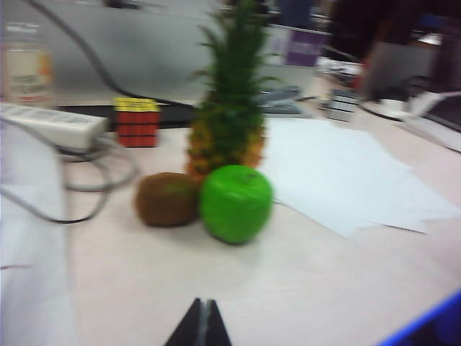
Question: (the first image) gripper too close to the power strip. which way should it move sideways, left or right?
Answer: right

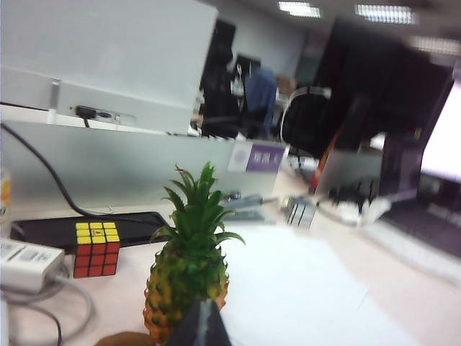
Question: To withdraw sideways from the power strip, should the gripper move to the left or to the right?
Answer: right

